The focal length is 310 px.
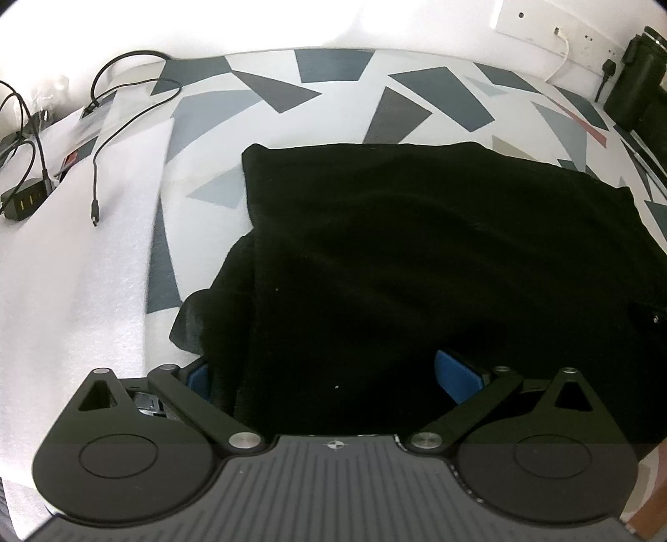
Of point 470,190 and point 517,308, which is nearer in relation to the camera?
point 517,308

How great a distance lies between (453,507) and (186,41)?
49.6 centimetres

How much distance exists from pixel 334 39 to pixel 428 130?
0.229 meters

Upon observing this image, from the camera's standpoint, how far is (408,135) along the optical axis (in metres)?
0.248

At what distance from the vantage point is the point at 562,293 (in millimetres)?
171

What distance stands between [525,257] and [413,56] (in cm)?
33.9

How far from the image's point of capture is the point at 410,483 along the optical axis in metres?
0.047

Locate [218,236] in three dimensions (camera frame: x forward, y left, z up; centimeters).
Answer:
(18.9, 7.5, 2.5)

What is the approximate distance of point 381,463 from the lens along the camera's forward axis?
0.174ft

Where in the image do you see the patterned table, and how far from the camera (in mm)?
[267,84], 286 mm

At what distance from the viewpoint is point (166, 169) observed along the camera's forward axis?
22.2cm

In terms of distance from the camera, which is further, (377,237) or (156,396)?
(377,237)

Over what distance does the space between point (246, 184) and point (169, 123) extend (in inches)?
5.76

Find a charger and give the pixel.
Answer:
(25, 202)

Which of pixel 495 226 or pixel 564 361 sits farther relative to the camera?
pixel 495 226

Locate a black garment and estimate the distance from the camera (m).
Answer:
[417, 259], 0.177 m

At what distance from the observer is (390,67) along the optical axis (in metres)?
0.318

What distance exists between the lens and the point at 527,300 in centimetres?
16.7

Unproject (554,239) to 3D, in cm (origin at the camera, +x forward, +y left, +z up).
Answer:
(19.2, -16.7, 2.7)

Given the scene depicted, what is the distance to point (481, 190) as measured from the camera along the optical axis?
208 mm
